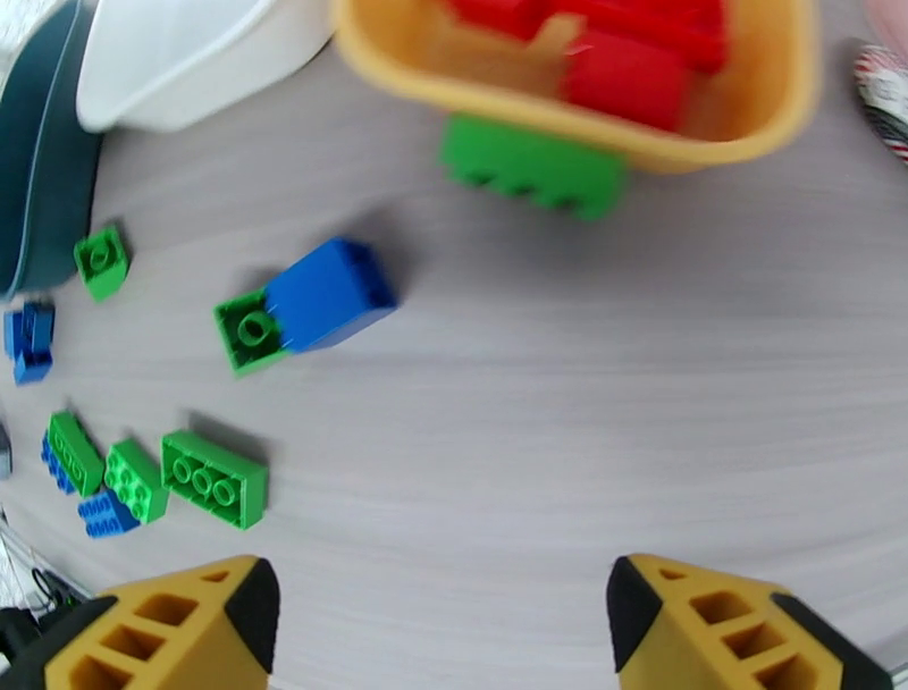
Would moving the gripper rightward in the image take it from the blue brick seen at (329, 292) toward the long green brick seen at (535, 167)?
yes
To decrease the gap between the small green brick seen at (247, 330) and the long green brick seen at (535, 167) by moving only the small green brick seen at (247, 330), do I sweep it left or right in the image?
right
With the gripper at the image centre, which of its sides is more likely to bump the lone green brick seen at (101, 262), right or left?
left
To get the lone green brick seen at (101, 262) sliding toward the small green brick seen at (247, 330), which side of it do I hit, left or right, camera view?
left
